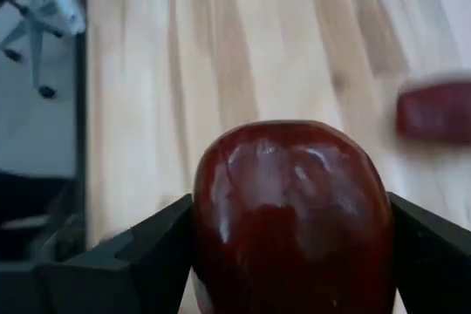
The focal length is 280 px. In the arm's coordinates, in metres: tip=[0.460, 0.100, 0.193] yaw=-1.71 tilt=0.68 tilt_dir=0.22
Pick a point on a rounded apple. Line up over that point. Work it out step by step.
Rounded apple: pixel (290, 217)
Going straight down, the gripper lands at: (280, 206)
Gap right in the image ≈ 0.008 m
Gap up in the image ≈ -0.006 m
Image right, in the arm's axes = (cos(yaw), sin(yaw)) = (cos(-1.71), sin(-1.71)) = (-0.139, -0.990)
Image up, in the arm's axes = (-sin(yaw), cos(yaw)) = (0.990, -0.139)
Move = gap right · image right + gap up · image up = 0.008 · (-0.139, -0.990) + (-0.006) · (0.990, -0.139) = (-0.007, -0.007) m
Target = tip + move = (0.460, 0.100) + (-0.007, -0.007) = (0.453, 0.093) m
Distance to move = √((-0.007)² + (-0.007)²) = 0.010 m
Lined up to begin with (within 0.02 m)? 0.010 < 0.02, so yes
